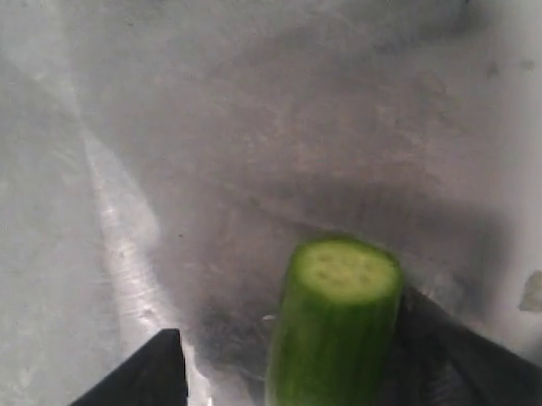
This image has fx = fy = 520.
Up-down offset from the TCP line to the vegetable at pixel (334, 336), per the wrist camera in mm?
In the wrist camera image, the vertical offset of the vegetable at pixel (334, 336) from the gripper's pointing line is 17 mm up.
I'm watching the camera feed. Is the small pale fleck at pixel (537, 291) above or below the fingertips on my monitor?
In the image, the small pale fleck at pixel (537, 291) is above the fingertips.
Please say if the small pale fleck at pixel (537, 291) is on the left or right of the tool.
To reach the small pale fleck at pixel (537, 291), the hand has to go right.
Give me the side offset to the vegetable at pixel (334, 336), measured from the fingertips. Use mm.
Seen from the wrist camera, the vegetable at pixel (334, 336) is offset from the fingertips by 5 mm right.
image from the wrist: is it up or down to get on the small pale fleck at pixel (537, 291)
Aiming the end effector at the small pale fleck at pixel (537, 291) requires, in the camera image, a move up.
